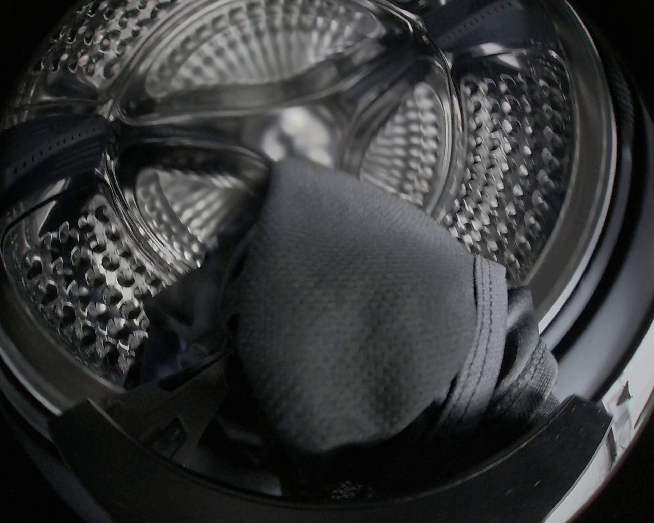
> Tell me how far into the scene the surface at (309, 155) sits, measured from the camera.
[A] 16.9 cm
[B] 11.6 cm
[C] 36.0 cm
[D] 24.7 cm
A
> Can you tell how far the surface at (295, 123) is from the camera?
[A] 9.8 cm
[B] 6.5 cm
[C] 14.8 cm
C
> Checking: how far is the surface at (251, 164) from my camera right now?
[A] 16.5 cm
[B] 26.1 cm
[C] 41.3 cm
A
> Is the surface at (418, 171) more remote from the camera than the surface at (324, 127)?
[A] No
[B] Yes
B
> Compute the depth of the surface at (452, 143) in camera coordinates.
[A] 37.8 cm
[B] 20.4 cm
[C] 70.0 cm
B
> Tell me the distance between the camera and the surface at (166, 219).
[A] 9.0 cm
[B] 4.5 cm
[C] 17.9 cm
C
